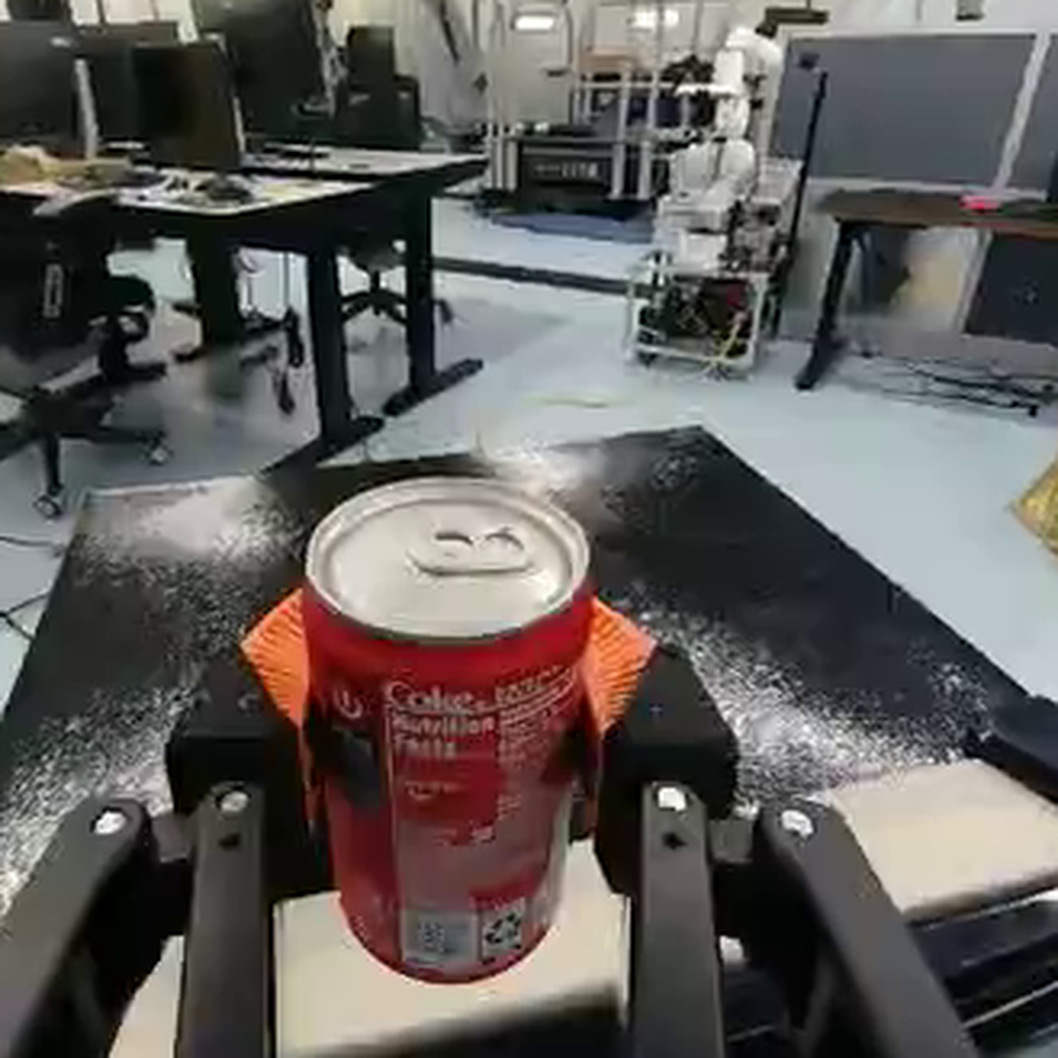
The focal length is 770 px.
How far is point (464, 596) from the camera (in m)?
0.144
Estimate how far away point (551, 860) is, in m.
0.169
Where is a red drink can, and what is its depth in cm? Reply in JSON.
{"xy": [442, 586], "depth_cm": 14.6}
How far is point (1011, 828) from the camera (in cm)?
29.2
